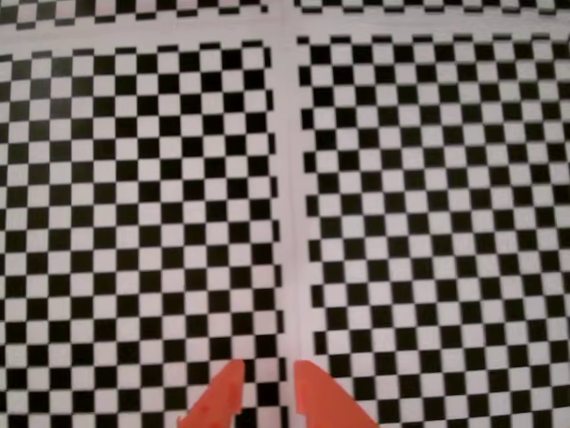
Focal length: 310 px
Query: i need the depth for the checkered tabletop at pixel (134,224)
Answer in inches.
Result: About 4 inches.
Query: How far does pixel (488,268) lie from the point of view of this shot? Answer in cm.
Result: Pixel (488,268) sits about 10 centimeters away.
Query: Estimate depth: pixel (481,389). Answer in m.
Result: That's 0.09 meters.
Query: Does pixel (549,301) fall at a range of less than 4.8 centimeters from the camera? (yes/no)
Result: No
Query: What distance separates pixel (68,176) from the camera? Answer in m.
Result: I'd say 0.09 meters.
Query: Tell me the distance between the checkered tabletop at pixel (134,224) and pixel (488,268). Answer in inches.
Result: About 4 inches, straight-line.
